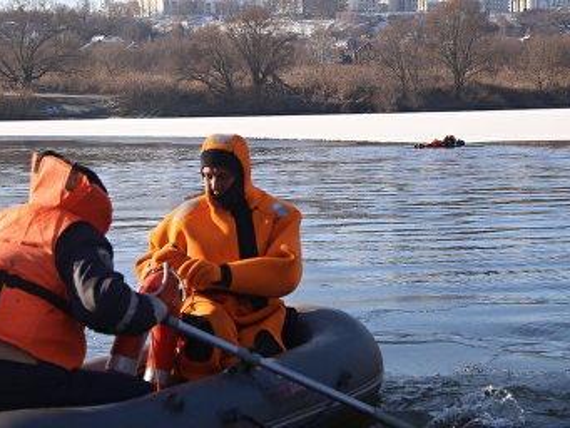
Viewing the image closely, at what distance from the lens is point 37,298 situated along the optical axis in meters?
4.72

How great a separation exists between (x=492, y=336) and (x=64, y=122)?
116ft

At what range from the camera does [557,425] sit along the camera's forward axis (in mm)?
6560

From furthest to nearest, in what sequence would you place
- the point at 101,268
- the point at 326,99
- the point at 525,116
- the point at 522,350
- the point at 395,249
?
1. the point at 326,99
2. the point at 525,116
3. the point at 395,249
4. the point at 522,350
5. the point at 101,268

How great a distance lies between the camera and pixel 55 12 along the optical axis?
64680 millimetres

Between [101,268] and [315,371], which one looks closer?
[101,268]

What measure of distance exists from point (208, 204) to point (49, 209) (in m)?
1.70

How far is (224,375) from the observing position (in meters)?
5.89

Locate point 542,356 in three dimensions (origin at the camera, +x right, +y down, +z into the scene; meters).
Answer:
(1.40, 0.78, 7.79)

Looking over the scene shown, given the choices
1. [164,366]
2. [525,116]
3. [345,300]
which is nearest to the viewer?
[164,366]

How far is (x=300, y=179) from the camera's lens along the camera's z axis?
66.2 feet

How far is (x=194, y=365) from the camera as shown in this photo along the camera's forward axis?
6188 mm

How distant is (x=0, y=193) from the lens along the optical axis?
1877cm

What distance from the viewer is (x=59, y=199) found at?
478 cm

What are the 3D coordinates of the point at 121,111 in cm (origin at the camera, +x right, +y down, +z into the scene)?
(-549, -344, 4836)

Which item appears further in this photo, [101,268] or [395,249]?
[395,249]

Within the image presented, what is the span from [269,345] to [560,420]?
4.62 ft

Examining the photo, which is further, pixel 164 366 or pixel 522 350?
pixel 522 350

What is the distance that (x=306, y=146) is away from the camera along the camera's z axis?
97.4 feet

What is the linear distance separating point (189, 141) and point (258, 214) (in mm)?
26207

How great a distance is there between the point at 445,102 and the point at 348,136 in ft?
61.6

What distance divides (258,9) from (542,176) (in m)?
37.1

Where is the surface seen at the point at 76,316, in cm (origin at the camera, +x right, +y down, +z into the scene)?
(-69, 34, 479)
